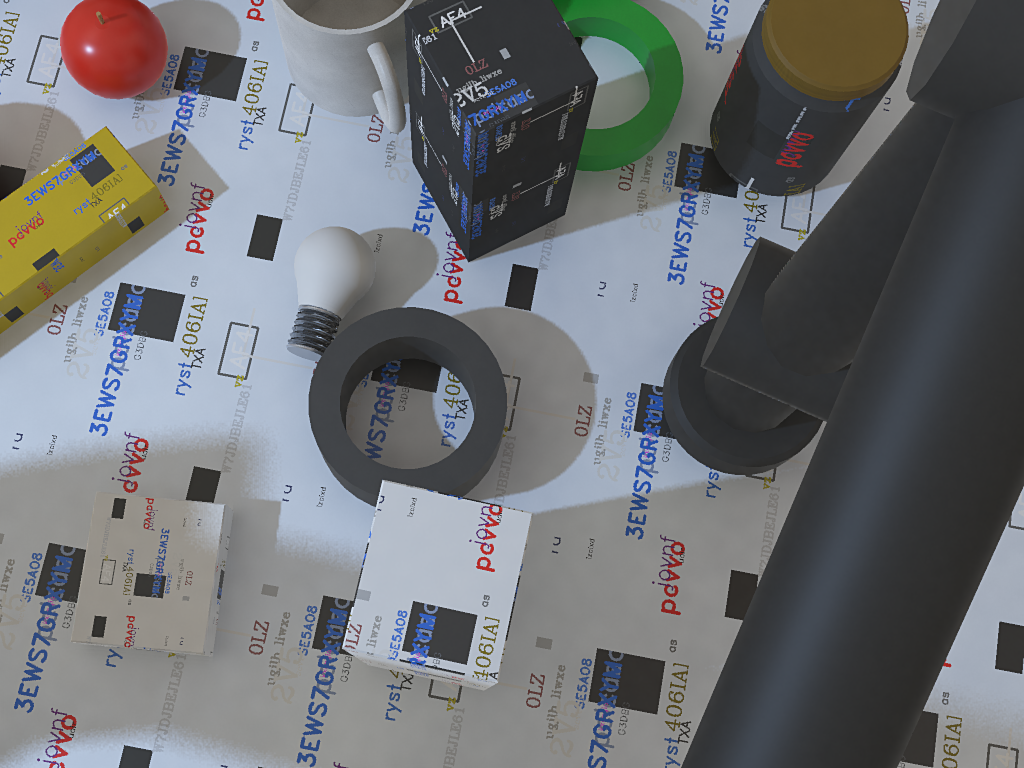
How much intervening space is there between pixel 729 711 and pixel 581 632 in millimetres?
401

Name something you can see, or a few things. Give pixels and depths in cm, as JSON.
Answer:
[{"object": "jar", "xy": [805, 89], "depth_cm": 70.0}, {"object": "box", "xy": [438, 586], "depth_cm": 56.4}]

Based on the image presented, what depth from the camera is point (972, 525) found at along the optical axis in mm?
341

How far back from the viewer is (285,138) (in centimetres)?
82.4

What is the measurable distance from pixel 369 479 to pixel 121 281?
206mm

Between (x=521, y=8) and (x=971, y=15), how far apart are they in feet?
1.180

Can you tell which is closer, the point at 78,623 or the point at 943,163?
the point at 943,163

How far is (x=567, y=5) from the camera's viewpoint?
0.830 m

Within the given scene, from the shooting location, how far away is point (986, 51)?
1.060ft

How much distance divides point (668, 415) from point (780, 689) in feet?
1.419

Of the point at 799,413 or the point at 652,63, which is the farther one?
the point at 652,63

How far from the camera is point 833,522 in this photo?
0.349 meters

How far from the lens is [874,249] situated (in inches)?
18.59

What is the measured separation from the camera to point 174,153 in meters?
0.818

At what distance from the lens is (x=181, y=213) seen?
0.809 m

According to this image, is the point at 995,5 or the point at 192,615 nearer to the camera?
the point at 995,5

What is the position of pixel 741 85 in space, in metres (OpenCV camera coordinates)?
(0.130, -0.169, 0.749)

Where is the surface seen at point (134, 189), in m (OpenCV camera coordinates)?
(-0.220, -0.113, 0.771)
